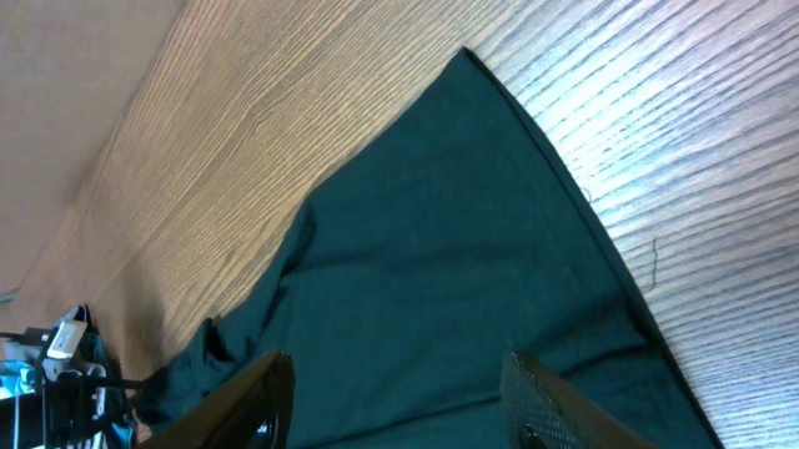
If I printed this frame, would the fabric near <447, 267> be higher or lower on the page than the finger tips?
higher

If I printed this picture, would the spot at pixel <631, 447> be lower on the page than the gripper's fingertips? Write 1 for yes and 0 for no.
1

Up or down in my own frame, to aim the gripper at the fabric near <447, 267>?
down

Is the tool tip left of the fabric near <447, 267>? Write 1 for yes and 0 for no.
1

